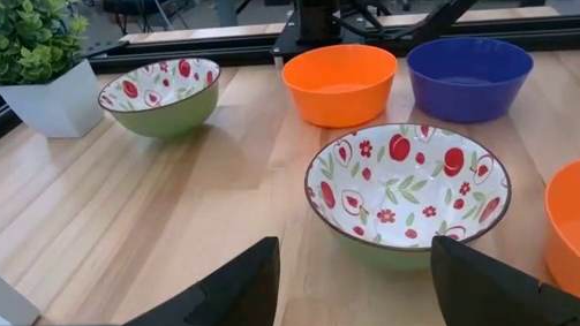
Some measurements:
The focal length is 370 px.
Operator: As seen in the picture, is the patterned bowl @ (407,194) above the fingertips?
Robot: Yes
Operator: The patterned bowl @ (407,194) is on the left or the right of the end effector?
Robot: Right
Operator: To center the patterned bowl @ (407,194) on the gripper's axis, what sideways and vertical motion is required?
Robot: Right by 50 mm; down by 40 mm
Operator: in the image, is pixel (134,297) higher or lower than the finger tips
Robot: Lower
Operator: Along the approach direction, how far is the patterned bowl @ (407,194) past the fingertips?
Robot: Approximately 162 mm
